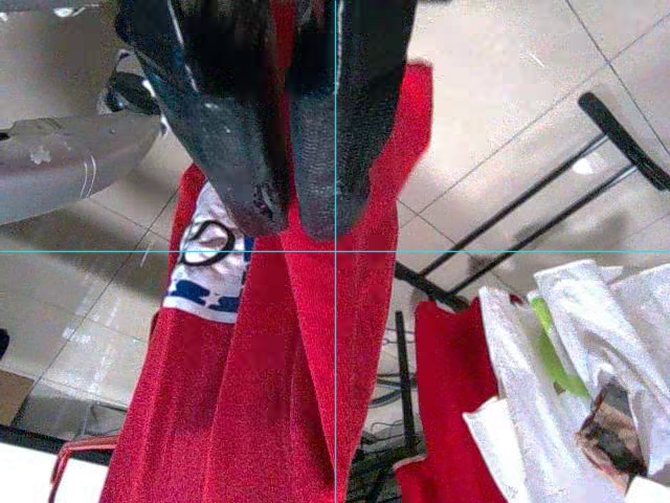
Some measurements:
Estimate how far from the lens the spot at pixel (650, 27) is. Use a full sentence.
The camera is separated from the spot at pixel (650, 27) by 865 mm.
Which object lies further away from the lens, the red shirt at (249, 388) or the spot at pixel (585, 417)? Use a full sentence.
Comparing the red shirt at (249, 388) with the spot at pixel (585, 417), the object at greater depth is the spot at pixel (585, 417).
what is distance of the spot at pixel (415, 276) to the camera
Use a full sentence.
The z-distance from the camera to the spot at pixel (415, 276) is 1308 mm.
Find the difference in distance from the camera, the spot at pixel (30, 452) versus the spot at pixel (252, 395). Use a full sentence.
Behind the spot at pixel (252, 395), at a greater camera distance, sits the spot at pixel (30, 452), by 463 mm.
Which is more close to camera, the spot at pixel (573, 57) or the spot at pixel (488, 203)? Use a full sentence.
In the comparison between the spot at pixel (573, 57) and the spot at pixel (488, 203), the closer to the camera is the spot at pixel (573, 57).
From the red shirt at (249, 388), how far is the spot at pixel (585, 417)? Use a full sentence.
In the real scene, the red shirt at (249, 388) and the spot at pixel (585, 417) are separated by 919 mm, point to point.
